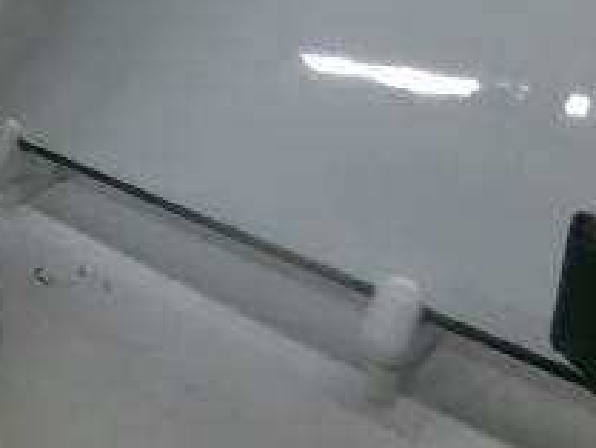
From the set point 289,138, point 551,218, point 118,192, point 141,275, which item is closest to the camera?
point 551,218

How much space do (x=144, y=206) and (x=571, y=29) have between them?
0.160 metres

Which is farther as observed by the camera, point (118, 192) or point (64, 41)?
point (118, 192)

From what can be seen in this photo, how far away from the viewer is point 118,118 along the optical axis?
214 mm

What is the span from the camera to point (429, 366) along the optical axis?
185mm

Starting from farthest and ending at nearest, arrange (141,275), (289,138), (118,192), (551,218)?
1. (118,192)
2. (141,275)
3. (289,138)
4. (551,218)

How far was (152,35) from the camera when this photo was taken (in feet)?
0.697

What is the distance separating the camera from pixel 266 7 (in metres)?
0.195

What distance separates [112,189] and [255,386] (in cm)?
11.7

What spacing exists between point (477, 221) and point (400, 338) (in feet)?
0.115

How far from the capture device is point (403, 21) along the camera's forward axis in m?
0.176

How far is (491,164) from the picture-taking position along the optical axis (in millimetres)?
162

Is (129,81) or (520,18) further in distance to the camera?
(129,81)

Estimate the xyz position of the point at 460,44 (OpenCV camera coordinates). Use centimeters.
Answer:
(4.2, -4.8, 16.9)

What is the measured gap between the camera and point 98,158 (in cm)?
21.6

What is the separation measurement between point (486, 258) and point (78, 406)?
4.59 inches

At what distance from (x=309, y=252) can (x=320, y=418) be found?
0.045 m

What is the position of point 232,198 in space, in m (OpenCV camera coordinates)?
(-0.021, -0.008, 0.191)

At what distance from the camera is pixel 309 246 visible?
0.179 meters

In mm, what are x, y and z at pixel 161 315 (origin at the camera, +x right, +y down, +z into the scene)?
(-45, 30, 199)

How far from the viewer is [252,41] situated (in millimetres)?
195

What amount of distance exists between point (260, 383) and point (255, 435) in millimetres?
16
